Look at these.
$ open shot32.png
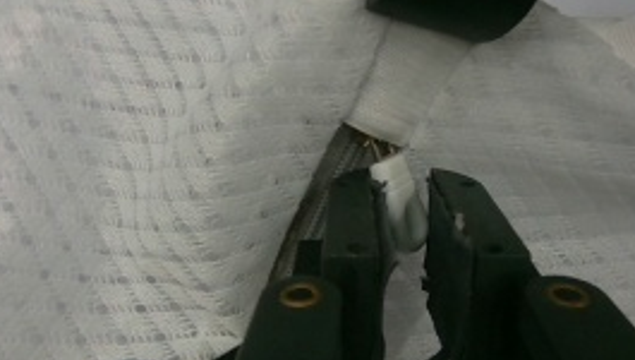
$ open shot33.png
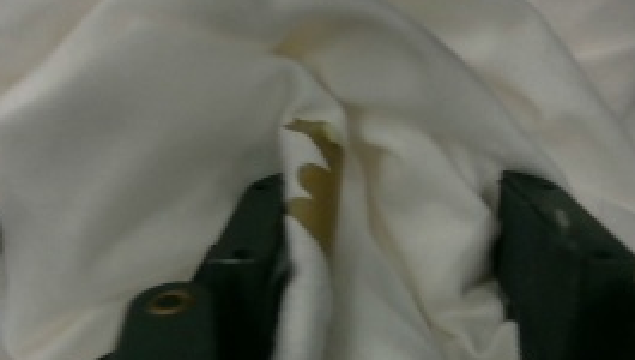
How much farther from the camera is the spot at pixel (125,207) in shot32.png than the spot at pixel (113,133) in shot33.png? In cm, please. 5.5 cm
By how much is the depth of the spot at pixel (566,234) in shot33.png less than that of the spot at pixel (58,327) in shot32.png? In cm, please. 6.6 cm
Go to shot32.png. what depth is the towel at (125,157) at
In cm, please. About 15.4 cm
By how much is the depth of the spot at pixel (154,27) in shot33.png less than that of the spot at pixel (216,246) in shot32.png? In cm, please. 4.0 cm
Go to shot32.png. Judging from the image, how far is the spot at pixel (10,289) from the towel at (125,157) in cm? About 4.5 cm
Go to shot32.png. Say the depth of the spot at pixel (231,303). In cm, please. About 13.1 cm
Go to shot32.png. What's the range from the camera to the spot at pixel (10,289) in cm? About 14.2 cm
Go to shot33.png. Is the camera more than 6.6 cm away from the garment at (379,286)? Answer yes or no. Yes
